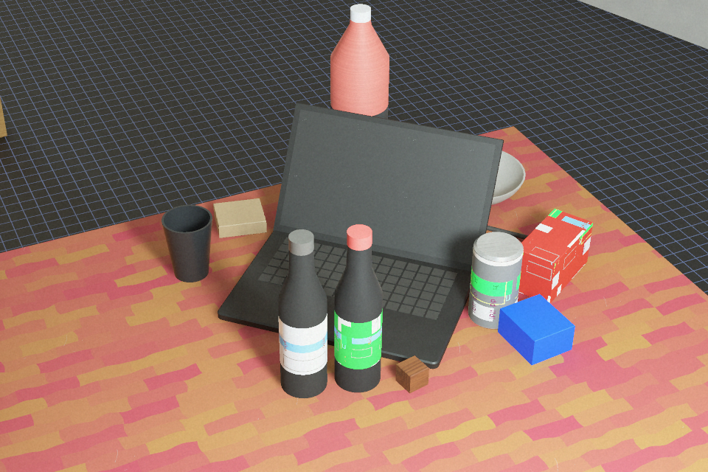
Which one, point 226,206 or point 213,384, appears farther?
point 226,206

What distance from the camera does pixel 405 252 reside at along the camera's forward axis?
1.774 metres

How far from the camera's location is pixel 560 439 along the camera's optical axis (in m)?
1.492

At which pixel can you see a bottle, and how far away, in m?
(358, 316), 1.484 m

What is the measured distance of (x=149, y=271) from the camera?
176.3 cm

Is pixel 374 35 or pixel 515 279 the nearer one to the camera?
pixel 515 279

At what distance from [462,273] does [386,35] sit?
2458 mm

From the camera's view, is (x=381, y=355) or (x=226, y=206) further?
(x=226, y=206)

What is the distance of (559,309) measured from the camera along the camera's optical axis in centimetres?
169.9

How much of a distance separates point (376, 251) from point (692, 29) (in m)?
2.599

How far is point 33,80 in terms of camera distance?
380.6 centimetres

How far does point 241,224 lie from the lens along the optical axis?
5.986 ft

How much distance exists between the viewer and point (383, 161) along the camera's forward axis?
1779 millimetres

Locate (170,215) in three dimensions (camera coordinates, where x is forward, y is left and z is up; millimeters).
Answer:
(1726, 260, 29)

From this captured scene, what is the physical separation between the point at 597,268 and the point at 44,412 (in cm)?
80.5

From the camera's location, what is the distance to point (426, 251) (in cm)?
176.5

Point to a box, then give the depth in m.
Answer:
(240, 217), 1.837 m

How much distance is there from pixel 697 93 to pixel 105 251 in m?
2.487

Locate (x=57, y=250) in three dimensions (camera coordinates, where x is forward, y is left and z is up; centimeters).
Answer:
(180.2, 43.8, -2.1)
